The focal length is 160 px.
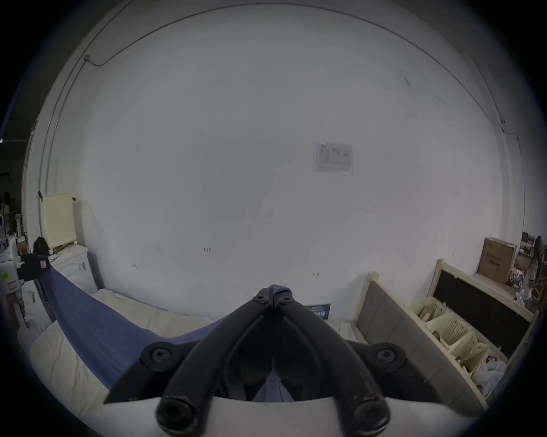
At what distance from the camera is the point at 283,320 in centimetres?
7.8

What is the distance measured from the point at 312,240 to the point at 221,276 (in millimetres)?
549

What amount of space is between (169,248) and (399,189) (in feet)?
4.780

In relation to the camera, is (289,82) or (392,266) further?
(392,266)

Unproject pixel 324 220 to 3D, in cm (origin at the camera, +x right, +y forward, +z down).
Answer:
(26.5, 81.9, 0.9)

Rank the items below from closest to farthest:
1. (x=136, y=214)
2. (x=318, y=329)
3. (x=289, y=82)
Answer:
(x=318, y=329) → (x=289, y=82) → (x=136, y=214)

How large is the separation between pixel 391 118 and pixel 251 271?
1298mm

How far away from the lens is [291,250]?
2.757 ft

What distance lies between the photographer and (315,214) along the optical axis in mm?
815

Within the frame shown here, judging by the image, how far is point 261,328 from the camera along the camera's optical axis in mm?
76

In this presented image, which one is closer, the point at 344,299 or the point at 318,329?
the point at 318,329

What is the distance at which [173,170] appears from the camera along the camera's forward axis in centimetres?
77.8

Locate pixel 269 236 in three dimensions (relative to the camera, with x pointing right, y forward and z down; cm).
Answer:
(-1.9, 83.0, 9.1)

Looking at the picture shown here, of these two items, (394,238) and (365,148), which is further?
(394,238)

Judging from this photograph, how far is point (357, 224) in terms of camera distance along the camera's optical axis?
822mm

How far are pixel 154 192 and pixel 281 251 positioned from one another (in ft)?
2.705

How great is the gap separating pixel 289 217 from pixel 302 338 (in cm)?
76.3

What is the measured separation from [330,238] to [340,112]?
71.6cm

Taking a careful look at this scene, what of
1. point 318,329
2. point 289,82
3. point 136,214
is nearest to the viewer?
point 318,329

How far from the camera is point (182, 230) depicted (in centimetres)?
82.5

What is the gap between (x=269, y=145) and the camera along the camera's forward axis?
767mm

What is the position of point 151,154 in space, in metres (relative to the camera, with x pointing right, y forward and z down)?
(-0.750, 0.760, -0.398)

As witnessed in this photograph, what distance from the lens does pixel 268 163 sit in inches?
30.71
